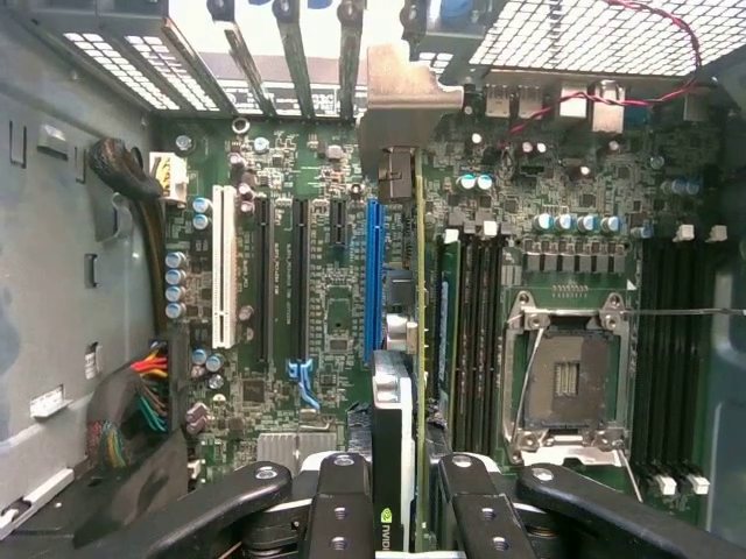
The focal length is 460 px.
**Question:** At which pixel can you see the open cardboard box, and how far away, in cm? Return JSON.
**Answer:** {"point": null, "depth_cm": null}

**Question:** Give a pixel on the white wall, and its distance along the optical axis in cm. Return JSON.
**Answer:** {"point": null, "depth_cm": null}

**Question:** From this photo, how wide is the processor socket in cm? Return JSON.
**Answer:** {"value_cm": 8.0}

